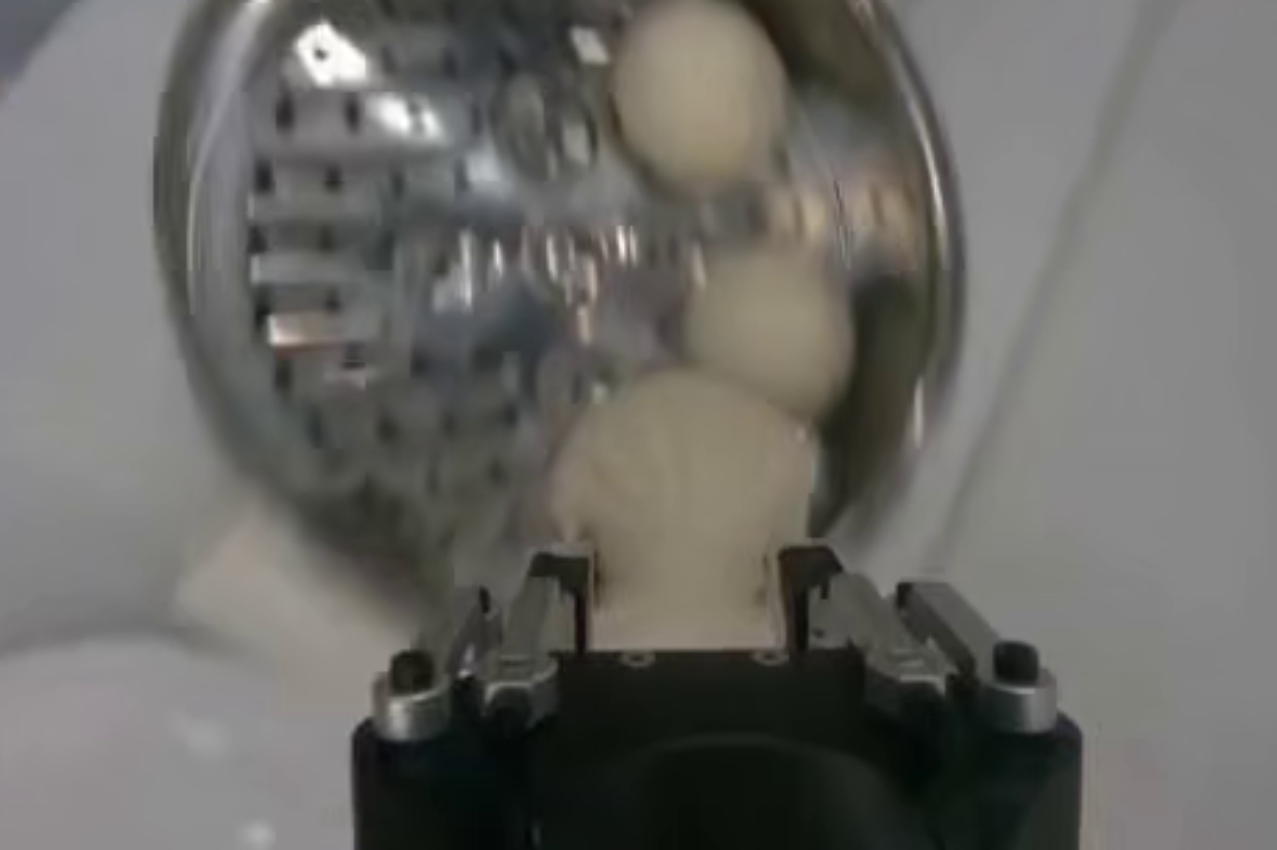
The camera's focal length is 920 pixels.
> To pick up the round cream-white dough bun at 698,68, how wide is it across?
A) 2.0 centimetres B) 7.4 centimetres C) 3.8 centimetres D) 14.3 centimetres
B) 7.4 centimetres
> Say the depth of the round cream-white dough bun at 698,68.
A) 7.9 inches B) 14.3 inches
B) 14.3 inches
